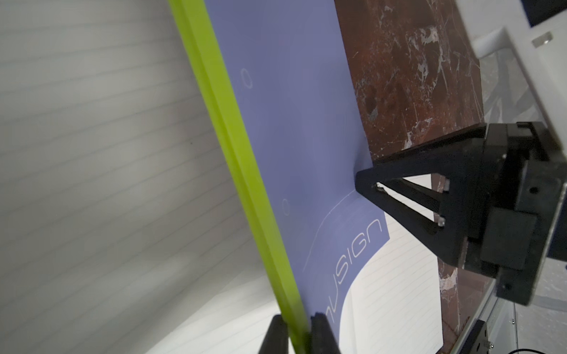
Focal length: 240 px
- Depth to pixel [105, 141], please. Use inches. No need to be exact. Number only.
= 4
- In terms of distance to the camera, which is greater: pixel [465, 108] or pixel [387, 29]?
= pixel [465, 108]
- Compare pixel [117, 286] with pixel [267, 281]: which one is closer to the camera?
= pixel [117, 286]
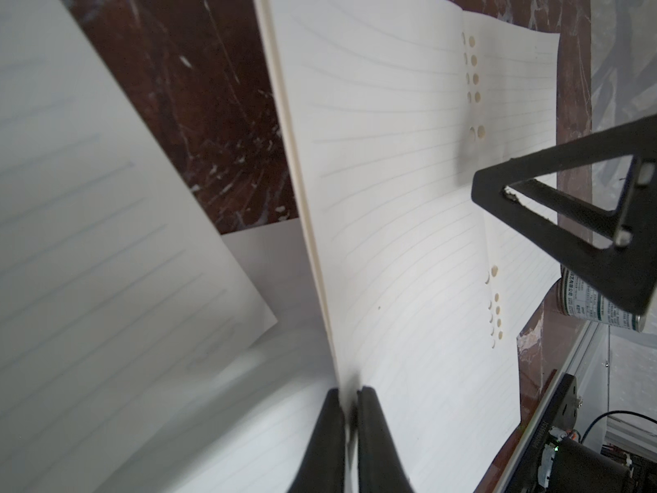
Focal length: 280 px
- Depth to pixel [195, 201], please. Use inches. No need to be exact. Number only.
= 3
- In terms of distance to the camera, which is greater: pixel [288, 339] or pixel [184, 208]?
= pixel [288, 339]
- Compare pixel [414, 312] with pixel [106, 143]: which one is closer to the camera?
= pixel [106, 143]
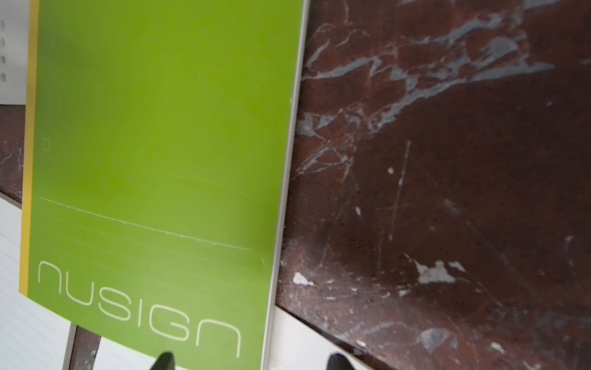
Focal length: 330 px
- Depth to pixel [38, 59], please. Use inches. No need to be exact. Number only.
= 6
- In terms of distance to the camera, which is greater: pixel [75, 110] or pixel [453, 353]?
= pixel [75, 110]
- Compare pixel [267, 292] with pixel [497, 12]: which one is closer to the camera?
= pixel [497, 12]
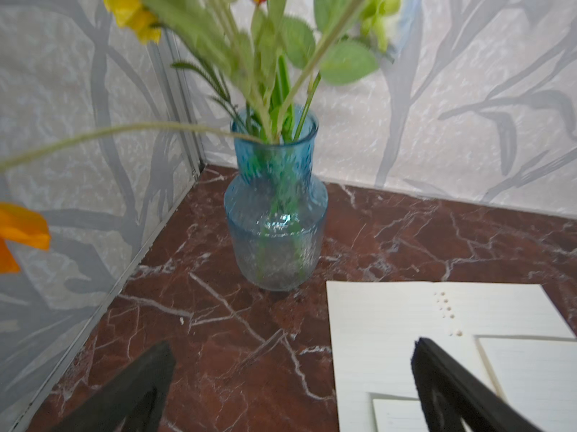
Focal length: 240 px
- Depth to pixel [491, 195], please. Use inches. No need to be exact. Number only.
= 18
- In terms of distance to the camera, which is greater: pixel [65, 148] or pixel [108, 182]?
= pixel [108, 182]
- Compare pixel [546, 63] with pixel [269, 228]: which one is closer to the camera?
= pixel [269, 228]
